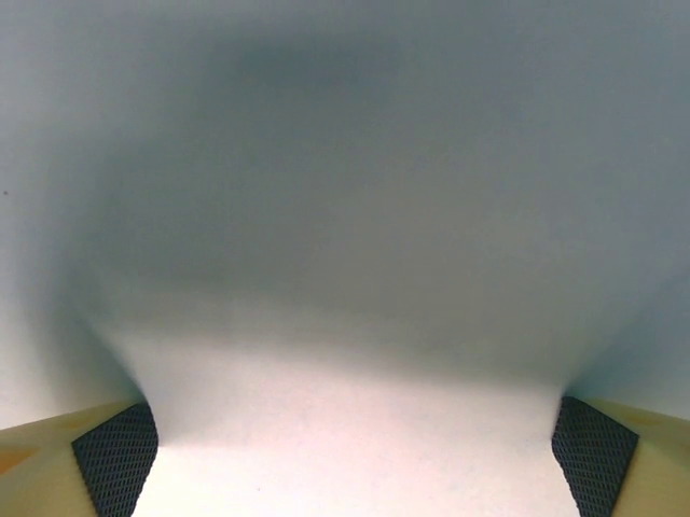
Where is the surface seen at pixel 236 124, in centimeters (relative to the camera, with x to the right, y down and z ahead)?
(-1.7, -2.2, 6.6)

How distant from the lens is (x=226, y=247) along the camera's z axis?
7.4 centimetres

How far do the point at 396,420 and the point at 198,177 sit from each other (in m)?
0.063

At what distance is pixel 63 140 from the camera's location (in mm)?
67

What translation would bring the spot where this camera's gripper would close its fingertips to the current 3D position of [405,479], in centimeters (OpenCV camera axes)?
(1.3, 1.6, 0.6)

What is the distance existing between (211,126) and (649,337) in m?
0.090

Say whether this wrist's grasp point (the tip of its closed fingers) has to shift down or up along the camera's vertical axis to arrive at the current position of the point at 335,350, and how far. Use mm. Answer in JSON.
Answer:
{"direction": "up", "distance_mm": 17}

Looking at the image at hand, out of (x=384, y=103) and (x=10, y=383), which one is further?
(x=10, y=383)

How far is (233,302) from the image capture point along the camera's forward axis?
7.9 cm

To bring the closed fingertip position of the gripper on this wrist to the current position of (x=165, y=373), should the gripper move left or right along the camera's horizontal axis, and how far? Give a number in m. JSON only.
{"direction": "left", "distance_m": 0.038}

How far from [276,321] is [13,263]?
0.159 feet

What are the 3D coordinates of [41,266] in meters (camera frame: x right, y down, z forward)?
(-0.055, 0.001, 0.076)

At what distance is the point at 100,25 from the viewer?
60mm

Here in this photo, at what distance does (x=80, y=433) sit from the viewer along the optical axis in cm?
7.2

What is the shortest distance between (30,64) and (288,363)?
0.213 ft

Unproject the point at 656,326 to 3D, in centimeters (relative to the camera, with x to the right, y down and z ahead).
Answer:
(6.0, 1.2, 8.1)

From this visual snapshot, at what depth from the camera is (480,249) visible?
74mm

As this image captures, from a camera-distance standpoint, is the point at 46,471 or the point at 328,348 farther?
the point at 328,348

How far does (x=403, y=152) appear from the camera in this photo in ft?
0.222

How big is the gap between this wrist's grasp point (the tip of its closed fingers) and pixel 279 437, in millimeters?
17

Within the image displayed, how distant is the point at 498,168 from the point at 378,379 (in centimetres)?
4.7

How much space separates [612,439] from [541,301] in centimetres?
2.6

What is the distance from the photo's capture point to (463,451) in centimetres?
9.5

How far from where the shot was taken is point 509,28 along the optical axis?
6.0 centimetres
